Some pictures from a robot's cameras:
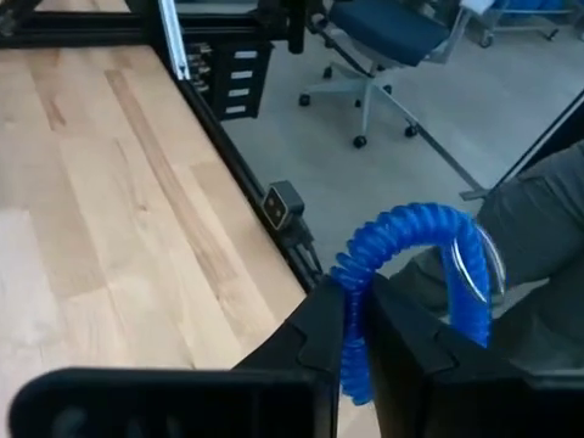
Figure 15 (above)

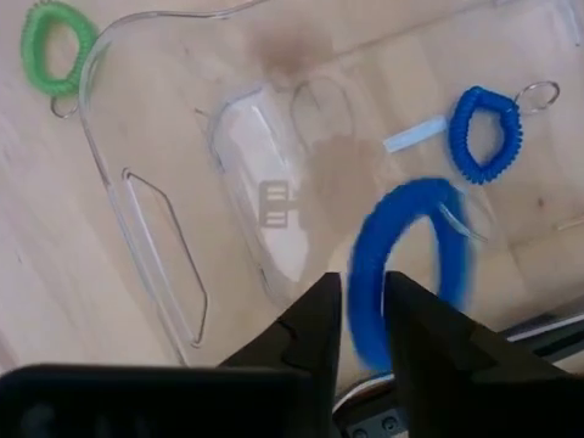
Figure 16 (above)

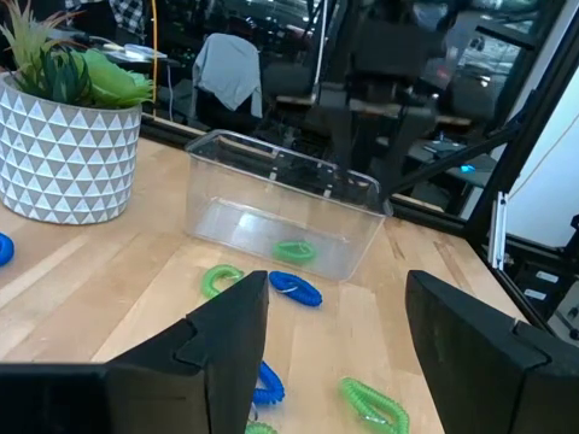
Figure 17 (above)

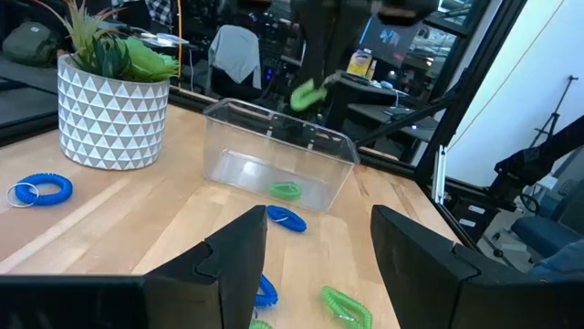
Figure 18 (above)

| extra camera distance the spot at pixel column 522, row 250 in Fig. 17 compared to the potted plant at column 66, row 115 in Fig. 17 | 399 millimeters |
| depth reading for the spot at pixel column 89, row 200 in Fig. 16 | 260 millimeters |
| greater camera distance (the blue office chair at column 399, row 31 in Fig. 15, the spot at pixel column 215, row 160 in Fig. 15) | the blue office chair at column 399, row 31 in Fig. 15 |
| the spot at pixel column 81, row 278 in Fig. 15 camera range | 402 millimeters |
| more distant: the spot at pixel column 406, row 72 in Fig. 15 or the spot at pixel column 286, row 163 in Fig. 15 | the spot at pixel column 406, row 72 in Fig. 15 |
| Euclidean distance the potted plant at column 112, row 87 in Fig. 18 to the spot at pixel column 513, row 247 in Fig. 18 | 3041 millimeters |
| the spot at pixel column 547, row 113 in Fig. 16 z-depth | 231 millimeters |
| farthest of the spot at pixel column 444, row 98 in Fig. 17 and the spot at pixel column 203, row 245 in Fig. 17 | the spot at pixel column 203, row 245 in Fig. 17 |
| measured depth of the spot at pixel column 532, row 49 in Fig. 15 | 3806 millimeters |
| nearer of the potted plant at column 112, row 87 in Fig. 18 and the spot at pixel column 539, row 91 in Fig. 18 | the potted plant at column 112, row 87 in Fig. 18 |
